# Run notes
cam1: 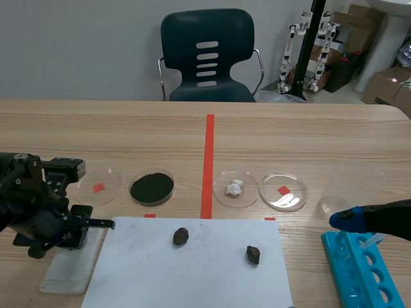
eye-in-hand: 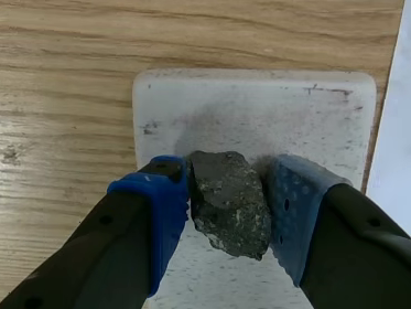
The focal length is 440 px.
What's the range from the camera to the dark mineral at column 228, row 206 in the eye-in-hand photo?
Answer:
12.0 cm.
